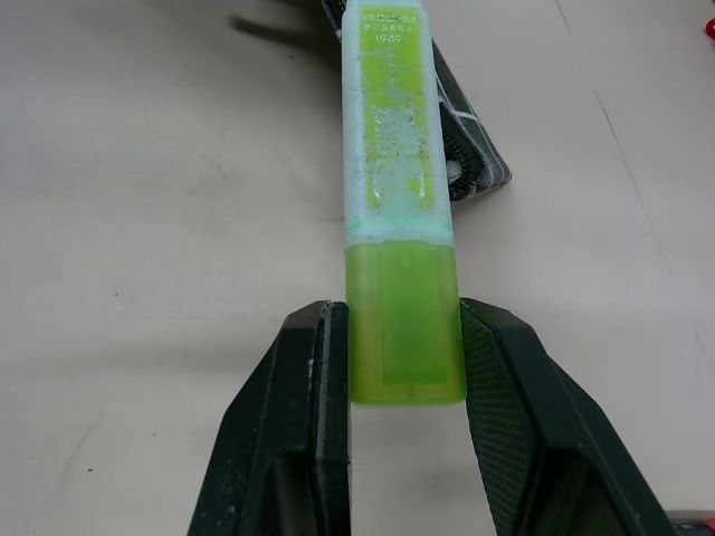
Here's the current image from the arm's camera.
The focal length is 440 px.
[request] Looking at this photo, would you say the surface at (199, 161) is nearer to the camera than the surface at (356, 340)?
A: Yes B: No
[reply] B
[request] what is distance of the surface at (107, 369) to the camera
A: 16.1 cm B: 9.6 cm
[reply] A
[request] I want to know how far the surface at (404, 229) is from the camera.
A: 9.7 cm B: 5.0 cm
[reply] A
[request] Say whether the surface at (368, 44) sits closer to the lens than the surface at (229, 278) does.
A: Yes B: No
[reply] A
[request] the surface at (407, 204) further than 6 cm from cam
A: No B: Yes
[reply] B
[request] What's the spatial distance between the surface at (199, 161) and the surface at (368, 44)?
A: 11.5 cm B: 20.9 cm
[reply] A
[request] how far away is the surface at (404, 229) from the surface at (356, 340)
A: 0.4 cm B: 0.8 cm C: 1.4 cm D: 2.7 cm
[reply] D
